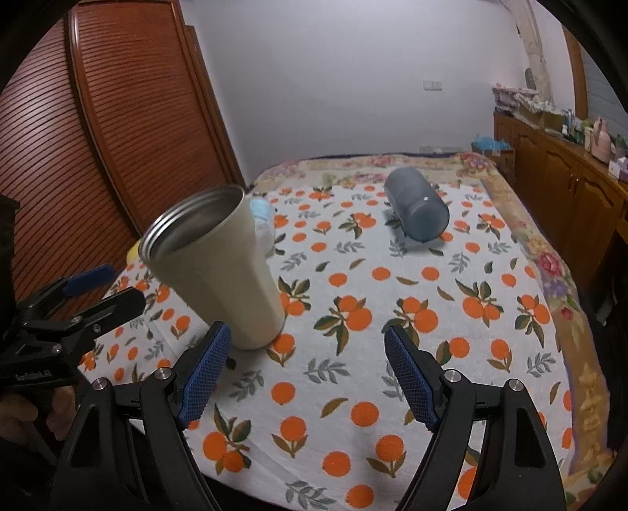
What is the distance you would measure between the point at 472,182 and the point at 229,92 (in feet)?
7.198

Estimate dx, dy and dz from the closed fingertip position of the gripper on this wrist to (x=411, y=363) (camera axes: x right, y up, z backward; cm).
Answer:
(4.1, -0.4, 4.5)

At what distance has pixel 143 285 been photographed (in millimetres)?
342

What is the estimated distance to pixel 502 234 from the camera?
254 mm

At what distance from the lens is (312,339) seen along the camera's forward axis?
0.710ft

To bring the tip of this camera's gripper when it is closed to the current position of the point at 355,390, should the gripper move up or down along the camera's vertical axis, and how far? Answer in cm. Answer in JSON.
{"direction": "down", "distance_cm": 6.6}

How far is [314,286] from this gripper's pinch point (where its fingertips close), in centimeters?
13.8

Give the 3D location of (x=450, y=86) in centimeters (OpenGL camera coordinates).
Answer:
(120.2, 145.7, -135.9)

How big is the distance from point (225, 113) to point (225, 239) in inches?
98.28

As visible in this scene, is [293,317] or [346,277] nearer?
[293,317]

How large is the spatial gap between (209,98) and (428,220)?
1.402 metres

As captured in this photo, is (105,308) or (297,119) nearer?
(105,308)

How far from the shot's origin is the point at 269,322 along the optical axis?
204mm

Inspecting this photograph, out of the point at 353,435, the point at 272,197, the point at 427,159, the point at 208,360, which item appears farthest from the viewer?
the point at 427,159

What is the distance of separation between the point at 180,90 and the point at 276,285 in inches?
49.29

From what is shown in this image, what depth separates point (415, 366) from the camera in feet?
0.267

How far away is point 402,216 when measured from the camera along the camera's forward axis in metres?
0.271

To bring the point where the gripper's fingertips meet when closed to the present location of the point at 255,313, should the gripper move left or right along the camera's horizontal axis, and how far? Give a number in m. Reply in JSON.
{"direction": "left", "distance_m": 0.042}

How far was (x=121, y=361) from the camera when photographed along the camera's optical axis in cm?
22.6

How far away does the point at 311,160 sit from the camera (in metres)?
1.414

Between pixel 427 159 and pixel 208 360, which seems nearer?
pixel 208 360

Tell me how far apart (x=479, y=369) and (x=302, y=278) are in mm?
212

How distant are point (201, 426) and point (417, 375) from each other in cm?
19.0

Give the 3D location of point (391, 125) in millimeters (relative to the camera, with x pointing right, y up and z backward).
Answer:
(736, 1171, -1777)

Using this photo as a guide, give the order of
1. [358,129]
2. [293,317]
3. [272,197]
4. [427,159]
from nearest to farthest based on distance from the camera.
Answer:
[293,317], [272,197], [427,159], [358,129]

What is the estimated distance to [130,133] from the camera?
2.218 ft

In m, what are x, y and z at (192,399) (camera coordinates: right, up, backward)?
(-0.040, -0.049, -0.068)
